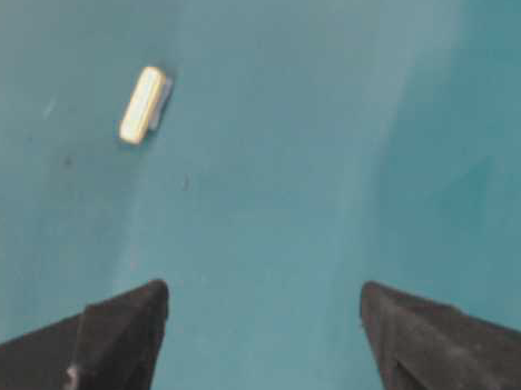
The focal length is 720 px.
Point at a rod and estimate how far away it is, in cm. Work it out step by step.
Location: (145, 103)
Opposite edges: (131, 144), (161, 68)
Size in the image = √((161 - 131)² + (144 - 68)²) = 82 px
True size ≈ 2.8 cm
Depth = focal length · true size / size in the image = 720 · 2.8 / 82 = 24.6 cm
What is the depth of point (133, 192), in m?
0.247
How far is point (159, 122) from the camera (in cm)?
24.9
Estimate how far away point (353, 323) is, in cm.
25.0
